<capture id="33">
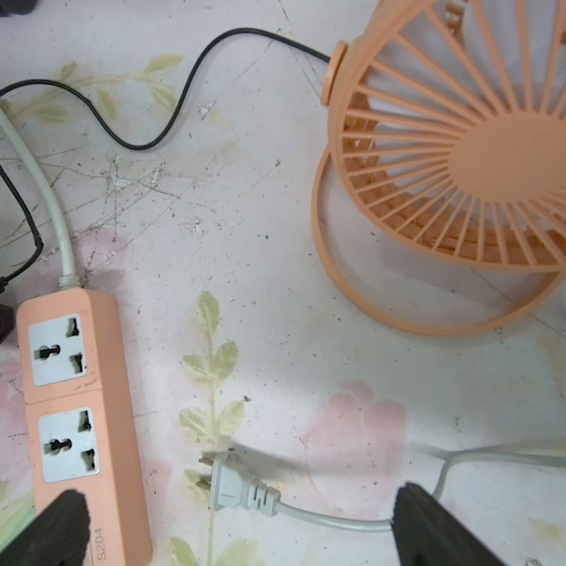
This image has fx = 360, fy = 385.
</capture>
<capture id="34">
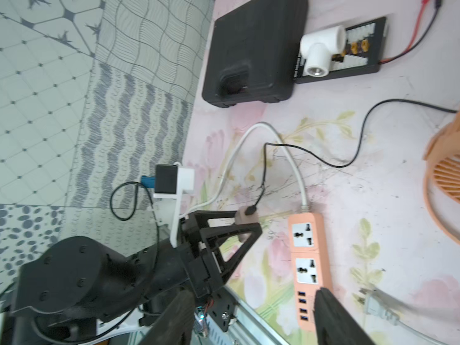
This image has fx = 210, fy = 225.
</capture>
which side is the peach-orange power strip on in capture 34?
Right
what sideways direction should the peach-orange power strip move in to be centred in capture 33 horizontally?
Right
